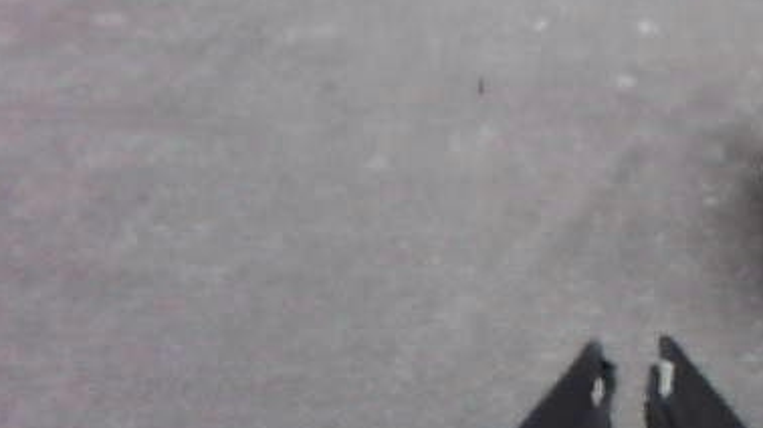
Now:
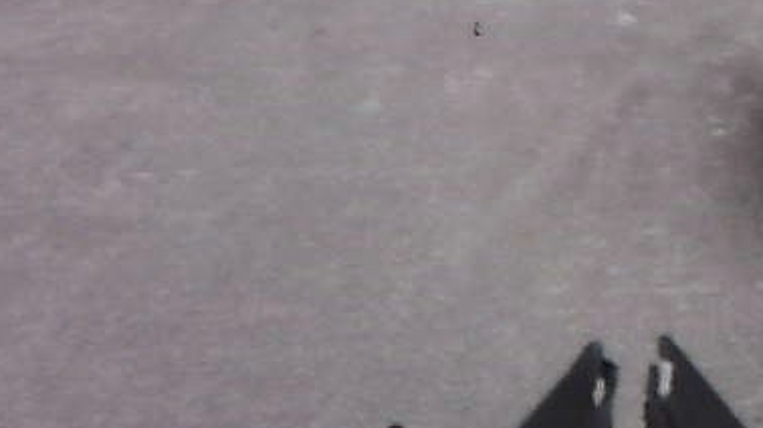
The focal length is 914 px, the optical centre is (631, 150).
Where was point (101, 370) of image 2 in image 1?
[118, 425]
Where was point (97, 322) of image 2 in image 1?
[114, 376]
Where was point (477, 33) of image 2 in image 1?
[482, 91]
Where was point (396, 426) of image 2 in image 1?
out of view
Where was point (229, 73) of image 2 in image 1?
[242, 126]
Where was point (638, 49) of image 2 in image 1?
[636, 113]
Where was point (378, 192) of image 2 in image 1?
[384, 252]
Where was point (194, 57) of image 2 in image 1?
[209, 109]
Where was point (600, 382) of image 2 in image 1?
on the gripper
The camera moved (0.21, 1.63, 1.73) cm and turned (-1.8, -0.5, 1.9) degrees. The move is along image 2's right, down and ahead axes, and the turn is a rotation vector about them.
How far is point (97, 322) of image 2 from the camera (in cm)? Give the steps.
Match in image 1: (114, 376)
Lens distortion: small
Corrected for the turn = (114, 376) rotated by (1.8, 0.5, -1.9) degrees = (135, 361)
Disparity in y = 361 - 322 = 39 px
Pixels from centre = 361 - 150 = 211 px
Depth = (focal length * move down - pixels from centre * move ahead) / disparity = (914 * 1.63 - 211 * 1.73) / 39 = (1489.82 - 365.03) / 39 = 1124.79 / 39 = 28.8 cm
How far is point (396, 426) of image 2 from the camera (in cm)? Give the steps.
Match in image 1: out of view, so can't triangulate
Depth by eye: about 25.4 cm
